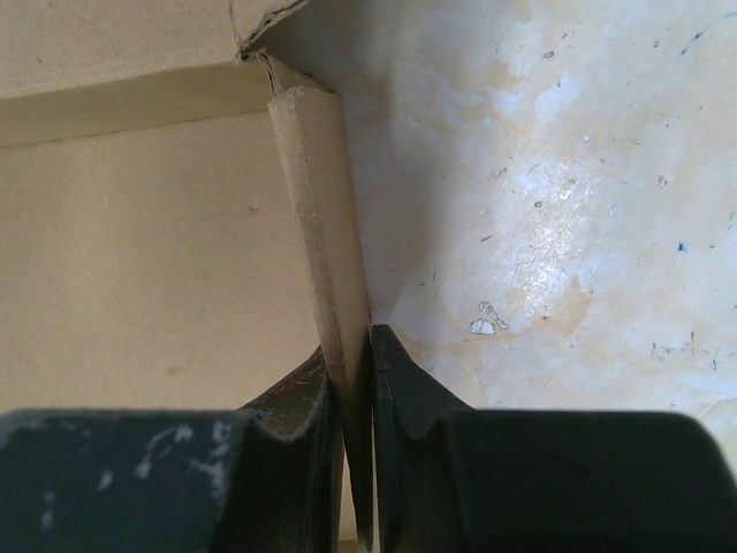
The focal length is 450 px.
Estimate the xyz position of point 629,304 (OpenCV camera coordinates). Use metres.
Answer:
(0.083, 0.008, 0.142)

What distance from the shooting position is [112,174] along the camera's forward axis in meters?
0.153

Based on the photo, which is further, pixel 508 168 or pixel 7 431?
pixel 508 168

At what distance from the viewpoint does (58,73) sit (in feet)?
0.454

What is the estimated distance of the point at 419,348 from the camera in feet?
0.519

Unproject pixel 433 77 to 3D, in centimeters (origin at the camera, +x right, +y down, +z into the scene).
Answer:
(1.8, -5.7, 12.7)

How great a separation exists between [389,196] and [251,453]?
112 mm

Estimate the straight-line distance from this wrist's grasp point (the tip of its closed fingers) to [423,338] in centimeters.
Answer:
2.4

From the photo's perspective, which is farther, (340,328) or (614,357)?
(614,357)

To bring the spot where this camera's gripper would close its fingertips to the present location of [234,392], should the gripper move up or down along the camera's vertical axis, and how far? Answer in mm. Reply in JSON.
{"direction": "down", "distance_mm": 24}

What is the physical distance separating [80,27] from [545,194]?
0.485 ft

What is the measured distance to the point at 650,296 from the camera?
0.140 m

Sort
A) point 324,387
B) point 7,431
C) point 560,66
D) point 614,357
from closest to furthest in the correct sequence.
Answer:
point 7,431 → point 324,387 → point 560,66 → point 614,357

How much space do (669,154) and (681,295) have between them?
0.144ft

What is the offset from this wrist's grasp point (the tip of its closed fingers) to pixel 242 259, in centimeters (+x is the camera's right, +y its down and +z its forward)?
(-4.0, -2.7, 0.7)

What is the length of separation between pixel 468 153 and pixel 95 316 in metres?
0.152

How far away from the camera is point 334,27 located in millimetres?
126

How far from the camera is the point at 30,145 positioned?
6.03 inches

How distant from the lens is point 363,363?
127 millimetres

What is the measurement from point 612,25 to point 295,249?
110 millimetres

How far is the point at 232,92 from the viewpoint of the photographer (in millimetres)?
134

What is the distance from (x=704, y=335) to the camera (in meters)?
0.142

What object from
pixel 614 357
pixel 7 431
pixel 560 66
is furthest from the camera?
pixel 614 357

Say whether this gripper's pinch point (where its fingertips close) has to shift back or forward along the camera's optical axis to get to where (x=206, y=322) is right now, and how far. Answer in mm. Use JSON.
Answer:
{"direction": "forward", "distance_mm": 20}

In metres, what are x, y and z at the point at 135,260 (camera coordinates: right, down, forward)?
(-0.085, -0.007, 0.164)
